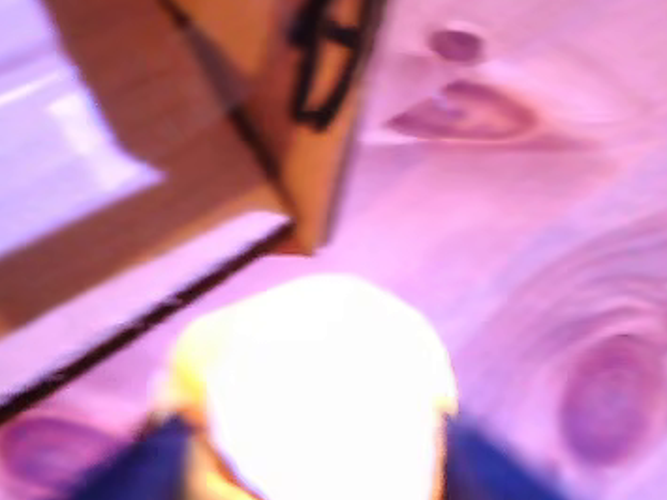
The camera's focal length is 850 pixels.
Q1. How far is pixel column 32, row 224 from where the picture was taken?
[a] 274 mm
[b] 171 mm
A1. b

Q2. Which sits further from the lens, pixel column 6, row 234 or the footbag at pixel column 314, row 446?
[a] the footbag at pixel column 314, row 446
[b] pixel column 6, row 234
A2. b

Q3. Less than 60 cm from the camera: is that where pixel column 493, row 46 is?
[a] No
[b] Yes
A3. b

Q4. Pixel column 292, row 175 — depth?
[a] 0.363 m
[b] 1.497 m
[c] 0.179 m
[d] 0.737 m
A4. c

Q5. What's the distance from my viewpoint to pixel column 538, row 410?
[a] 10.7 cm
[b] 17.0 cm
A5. b

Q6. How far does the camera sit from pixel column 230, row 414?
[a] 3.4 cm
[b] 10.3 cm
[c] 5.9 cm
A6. b

